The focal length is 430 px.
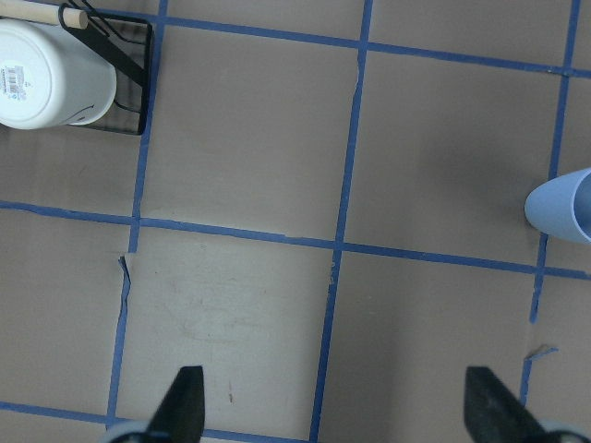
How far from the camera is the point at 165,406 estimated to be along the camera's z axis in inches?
4.67

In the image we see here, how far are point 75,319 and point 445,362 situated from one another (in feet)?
1.457

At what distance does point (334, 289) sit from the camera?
50.8cm

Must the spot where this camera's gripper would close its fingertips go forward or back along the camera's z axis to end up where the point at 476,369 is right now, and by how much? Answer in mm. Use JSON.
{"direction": "back", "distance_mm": 20}

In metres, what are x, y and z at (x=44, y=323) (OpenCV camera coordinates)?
(-0.304, 0.123, 0.508)

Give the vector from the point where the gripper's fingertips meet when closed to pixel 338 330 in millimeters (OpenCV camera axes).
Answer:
(35, 73, 348)

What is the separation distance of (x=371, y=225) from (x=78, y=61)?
341 mm

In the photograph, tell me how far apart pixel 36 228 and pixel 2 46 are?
0.771 ft

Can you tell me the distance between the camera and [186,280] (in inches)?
20.00

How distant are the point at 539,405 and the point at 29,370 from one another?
61.3 cm

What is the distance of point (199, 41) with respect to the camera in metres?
0.505

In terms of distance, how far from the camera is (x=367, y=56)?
19.91 inches

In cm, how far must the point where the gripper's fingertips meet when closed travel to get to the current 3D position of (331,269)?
34.9

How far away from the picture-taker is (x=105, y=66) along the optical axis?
41.2 cm

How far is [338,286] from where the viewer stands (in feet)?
1.667

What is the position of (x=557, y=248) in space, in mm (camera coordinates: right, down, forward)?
(307, 33, 508)

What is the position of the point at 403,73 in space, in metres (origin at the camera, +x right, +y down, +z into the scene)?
(0.123, -0.175, 0.506)

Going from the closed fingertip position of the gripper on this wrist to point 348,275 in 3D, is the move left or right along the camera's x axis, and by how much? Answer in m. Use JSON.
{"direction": "right", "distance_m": 0.047}

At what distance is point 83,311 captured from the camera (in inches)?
19.99

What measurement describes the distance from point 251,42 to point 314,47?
0.074 m

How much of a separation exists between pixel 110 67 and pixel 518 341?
0.543 metres

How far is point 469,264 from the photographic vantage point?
1.665ft
